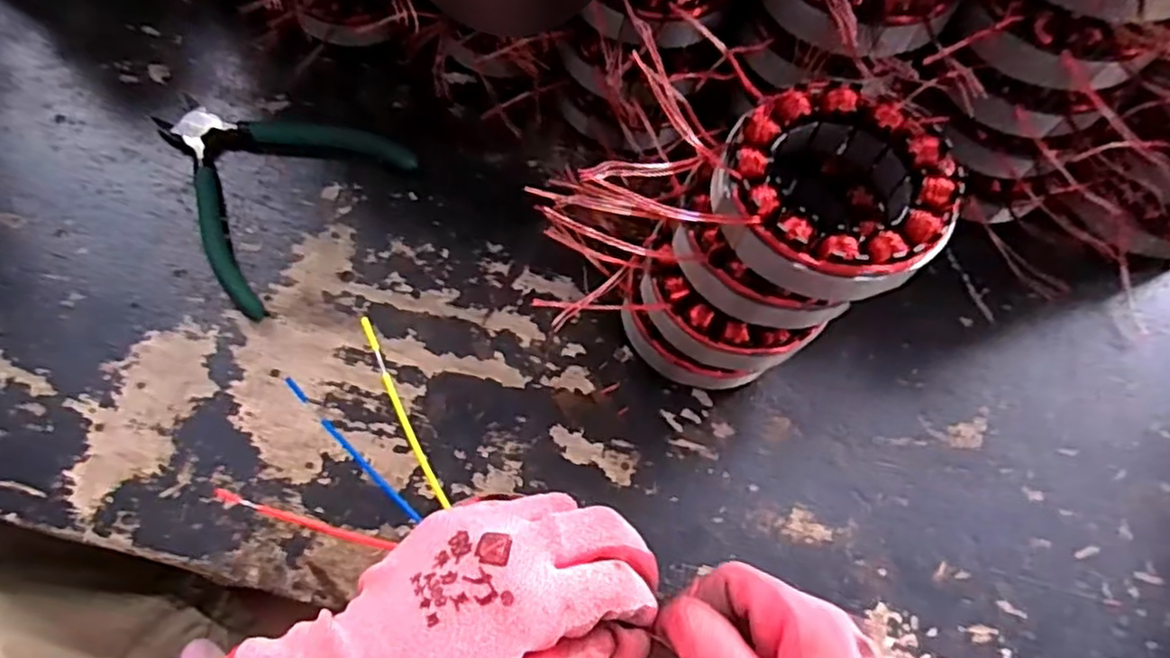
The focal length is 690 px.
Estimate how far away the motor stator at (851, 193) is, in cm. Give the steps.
Opposite edges: (711, 193), (961, 193)
Real size across the line of sight ≈ 9.7 cm
Apparent size = 961 − 711 = 250 px
Depth = focal length × real size / apparent size = 690 × 9.7 / 250 = 26.8 cm
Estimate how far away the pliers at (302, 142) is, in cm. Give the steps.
Opposite edges: (173, 147), (408, 149)
Real size across the line of sight ≈ 13.4 cm
Apparent size = √((408 − 173)² + (149 − 147)²) = 235 px
Depth = focal length × real size / apparent size = 690 × 13.4 / 235 = 39.3 cm
